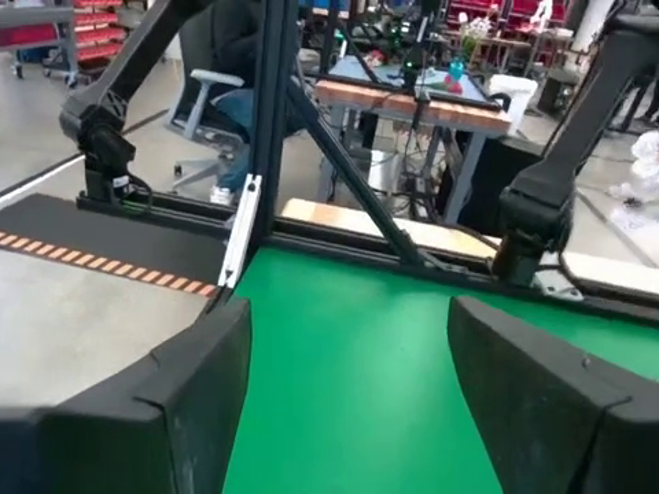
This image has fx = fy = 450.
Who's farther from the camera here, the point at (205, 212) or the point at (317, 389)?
point at (205, 212)

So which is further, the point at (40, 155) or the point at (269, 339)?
point at (40, 155)

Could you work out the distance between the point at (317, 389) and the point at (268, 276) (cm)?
18.9

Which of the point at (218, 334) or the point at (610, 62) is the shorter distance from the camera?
point at (218, 334)

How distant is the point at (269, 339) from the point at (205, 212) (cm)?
28.1

